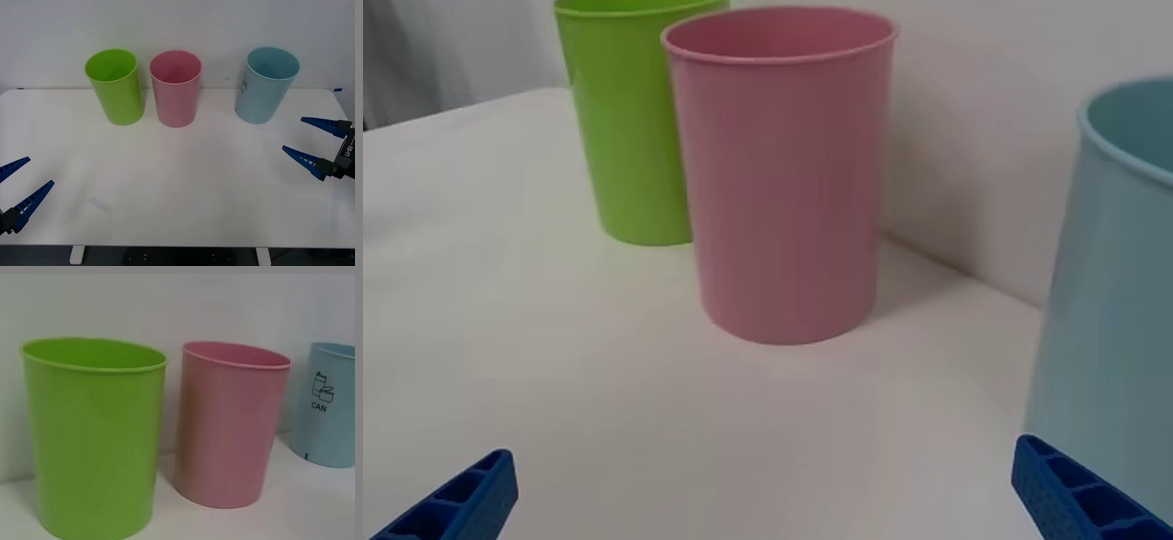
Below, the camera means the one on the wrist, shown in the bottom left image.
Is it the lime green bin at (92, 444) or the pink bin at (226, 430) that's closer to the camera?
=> The lime green bin is nearer.
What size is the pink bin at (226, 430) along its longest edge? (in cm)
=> I'd say 25.7cm.
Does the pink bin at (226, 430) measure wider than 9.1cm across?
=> yes
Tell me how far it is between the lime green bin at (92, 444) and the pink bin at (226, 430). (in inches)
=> Best guess: 6.6in.
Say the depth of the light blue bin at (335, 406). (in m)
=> About 0.651m.
